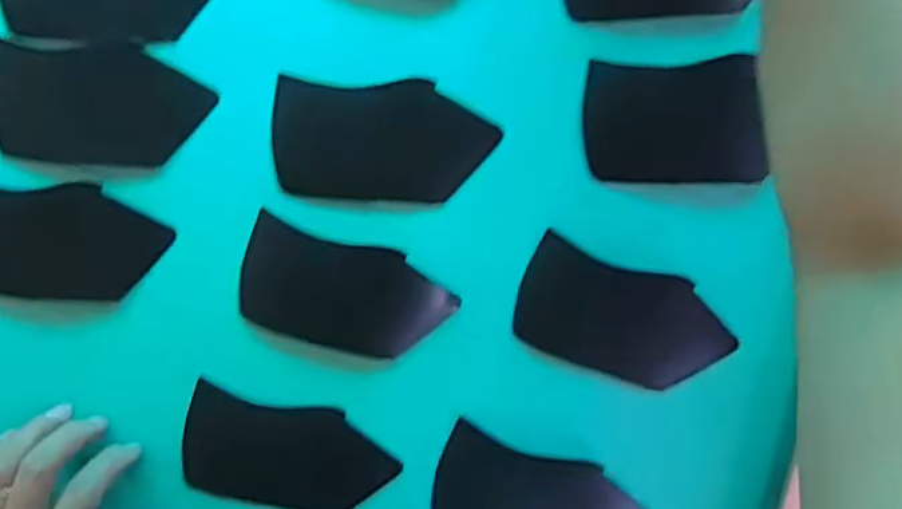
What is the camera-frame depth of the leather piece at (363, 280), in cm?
47.1
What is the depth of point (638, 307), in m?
0.469
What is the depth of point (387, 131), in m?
0.454
